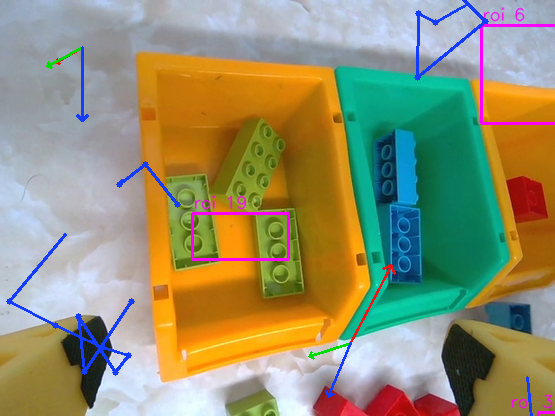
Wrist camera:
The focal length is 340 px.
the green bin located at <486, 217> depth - 24.7 centimetres
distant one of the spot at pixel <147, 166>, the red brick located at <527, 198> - the red brick located at <527, 198>
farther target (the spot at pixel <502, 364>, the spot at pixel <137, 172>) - the spot at pixel <137, 172>
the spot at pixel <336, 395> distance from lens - 24.6 centimetres
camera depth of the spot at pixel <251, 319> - 22.9 centimetres
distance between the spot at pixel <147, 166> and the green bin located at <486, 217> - 23.3 centimetres
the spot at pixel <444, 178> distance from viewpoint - 27.6 centimetres
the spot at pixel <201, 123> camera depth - 24.9 centimetres
